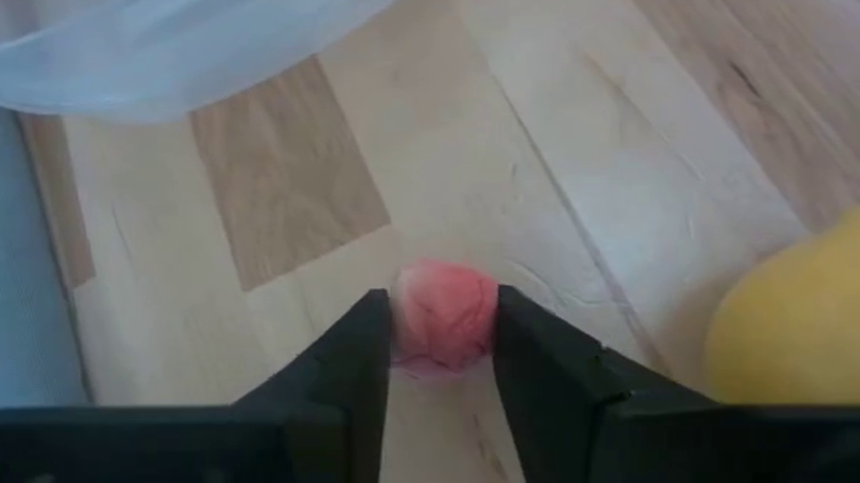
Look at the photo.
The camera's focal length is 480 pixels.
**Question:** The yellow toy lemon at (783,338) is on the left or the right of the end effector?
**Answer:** Right

